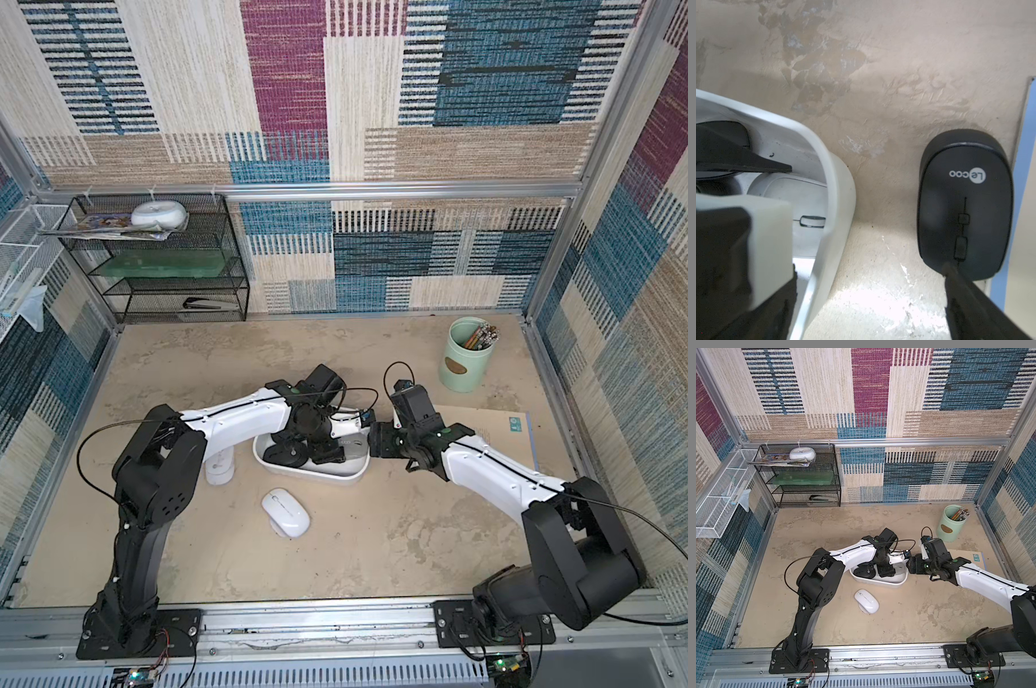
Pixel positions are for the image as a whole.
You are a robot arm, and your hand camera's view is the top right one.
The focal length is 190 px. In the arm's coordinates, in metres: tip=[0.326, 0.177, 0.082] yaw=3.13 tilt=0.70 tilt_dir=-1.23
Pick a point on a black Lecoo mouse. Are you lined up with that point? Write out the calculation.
Black Lecoo mouse: pixel (964, 203)
Where the gripper would land if lowered vertically: (894, 248)
Offset right in the image ≈ 0.051 m
Offset up in the image ≈ 0.036 m
Image right, in the arm's axes = (cos(yaw), sin(yaw)) = (cos(3.13), sin(3.13)) = (-1.000, 0.012)
Image up, in the arm's axes = (-sin(yaw), cos(yaw)) = (-0.012, -1.000)
Move = offset right × image right + offset up × image up = 0.051 × (-1.000, 0.012) + 0.036 × (-0.012, -1.000) = (-0.051, -0.035) m
Goal = tip + move = (0.326, 0.177) + (-0.051, -0.035) = (0.275, 0.142) m
Distance to move = √((-0.051)² + (-0.035)²) = 0.062 m
Lined up (within 0.02 m)? 0.062 ≥ 0.02, so no
